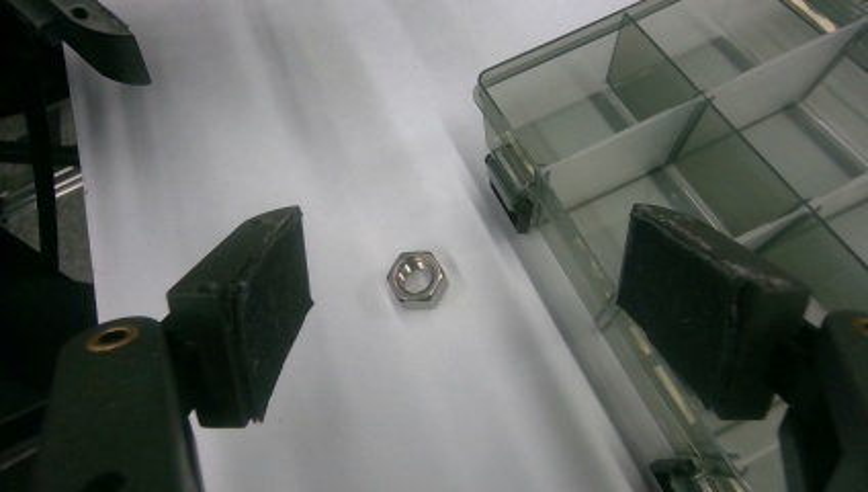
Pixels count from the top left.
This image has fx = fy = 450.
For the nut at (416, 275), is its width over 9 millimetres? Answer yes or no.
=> Yes
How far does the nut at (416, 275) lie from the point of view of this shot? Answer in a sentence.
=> The camera sees the nut at (416, 275) at a depth of 18.3 centimetres.
